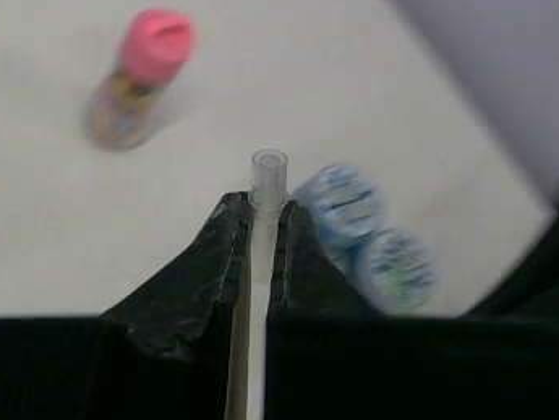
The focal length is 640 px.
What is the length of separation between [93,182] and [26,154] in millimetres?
49

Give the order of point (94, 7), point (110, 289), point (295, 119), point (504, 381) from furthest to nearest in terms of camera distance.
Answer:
point (295, 119)
point (94, 7)
point (110, 289)
point (504, 381)

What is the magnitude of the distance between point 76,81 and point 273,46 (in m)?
0.196

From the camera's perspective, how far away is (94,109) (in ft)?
1.534

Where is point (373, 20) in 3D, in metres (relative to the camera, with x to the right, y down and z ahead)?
(0.104, -0.209, 0.686)

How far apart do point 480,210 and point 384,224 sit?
0.132m

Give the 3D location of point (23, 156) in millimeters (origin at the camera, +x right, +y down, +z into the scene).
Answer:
(-178, -38, 444)

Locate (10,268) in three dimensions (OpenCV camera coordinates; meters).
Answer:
(-0.171, 0.037, 0.414)

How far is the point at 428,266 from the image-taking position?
48.9 centimetres

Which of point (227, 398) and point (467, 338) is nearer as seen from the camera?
point (467, 338)

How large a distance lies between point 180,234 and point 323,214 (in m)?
0.107

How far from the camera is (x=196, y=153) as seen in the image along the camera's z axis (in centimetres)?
51.2

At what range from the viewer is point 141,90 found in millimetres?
417

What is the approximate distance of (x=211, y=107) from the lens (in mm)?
537

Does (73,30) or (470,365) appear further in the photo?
(73,30)

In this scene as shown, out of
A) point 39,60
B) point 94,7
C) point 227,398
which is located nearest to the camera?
point 227,398

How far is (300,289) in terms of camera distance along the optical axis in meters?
0.093

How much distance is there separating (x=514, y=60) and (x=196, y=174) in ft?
1.421

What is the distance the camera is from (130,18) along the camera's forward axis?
0.532 metres

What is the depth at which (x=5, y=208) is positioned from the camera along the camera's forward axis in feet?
1.396

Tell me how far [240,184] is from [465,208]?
0.248m

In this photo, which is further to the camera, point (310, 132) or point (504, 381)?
point (310, 132)

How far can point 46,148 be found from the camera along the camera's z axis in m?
0.454
